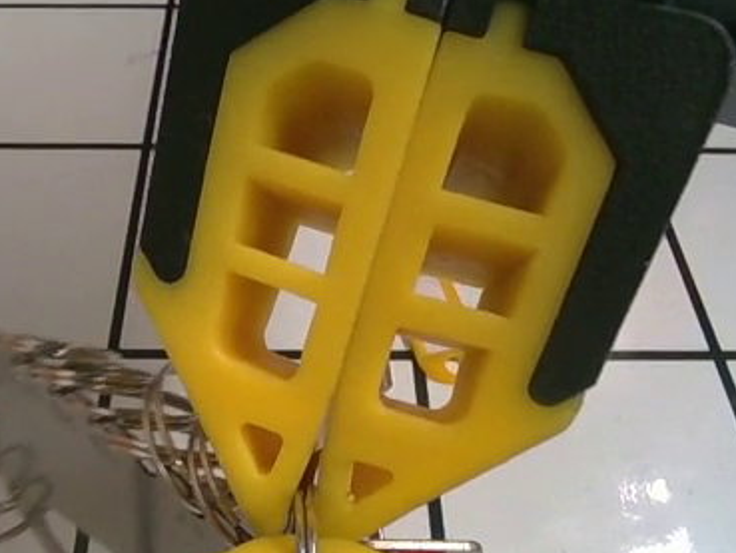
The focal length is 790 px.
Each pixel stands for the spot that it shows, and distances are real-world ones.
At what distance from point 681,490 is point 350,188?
198 mm

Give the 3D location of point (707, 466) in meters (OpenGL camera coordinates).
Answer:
(0.102, -0.057, -0.247)

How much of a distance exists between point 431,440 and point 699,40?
48 millimetres

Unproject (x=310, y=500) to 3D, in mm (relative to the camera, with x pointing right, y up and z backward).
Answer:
(-7, -27, -93)

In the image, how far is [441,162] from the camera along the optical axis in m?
0.08

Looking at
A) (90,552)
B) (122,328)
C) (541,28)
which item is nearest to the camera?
(541,28)

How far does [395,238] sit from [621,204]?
0.87 inches

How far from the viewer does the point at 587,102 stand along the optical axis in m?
0.08

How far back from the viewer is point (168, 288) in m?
0.09

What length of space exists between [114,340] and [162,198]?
18.3 centimetres

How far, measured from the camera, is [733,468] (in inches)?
9.72

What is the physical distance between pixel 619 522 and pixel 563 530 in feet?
0.06

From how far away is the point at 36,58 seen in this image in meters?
0.34

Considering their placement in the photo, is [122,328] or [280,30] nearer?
[280,30]

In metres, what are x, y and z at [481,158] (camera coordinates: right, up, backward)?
(0.012, 0.013, -0.087)

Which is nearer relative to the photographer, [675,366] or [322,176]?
[322,176]

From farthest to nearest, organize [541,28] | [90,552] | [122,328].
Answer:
1. [122,328]
2. [90,552]
3. [541,28]

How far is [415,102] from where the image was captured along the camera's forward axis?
0.08 metres

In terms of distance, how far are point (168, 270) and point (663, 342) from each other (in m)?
0.22

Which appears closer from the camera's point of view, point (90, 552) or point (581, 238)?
point (581, 238)

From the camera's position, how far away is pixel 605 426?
0.827 feet

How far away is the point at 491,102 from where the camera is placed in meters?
0.08

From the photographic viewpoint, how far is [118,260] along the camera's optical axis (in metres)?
0.28
